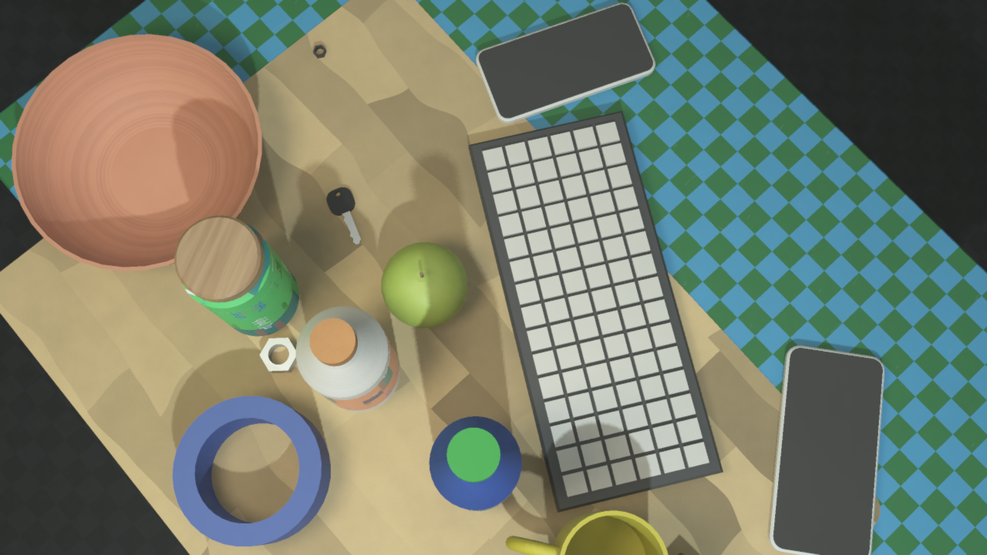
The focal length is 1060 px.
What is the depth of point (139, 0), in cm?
178.4
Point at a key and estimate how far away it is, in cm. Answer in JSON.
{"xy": [344, 209], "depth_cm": 86.5}
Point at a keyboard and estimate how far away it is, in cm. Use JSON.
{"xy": [593, 312], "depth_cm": 83.7}
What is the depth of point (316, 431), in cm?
81.1
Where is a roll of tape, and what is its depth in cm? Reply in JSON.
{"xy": [204, 452], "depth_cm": 79.2}
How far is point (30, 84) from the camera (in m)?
1.750
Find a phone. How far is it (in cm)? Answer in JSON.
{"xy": [826, 453], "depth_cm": 81.9}
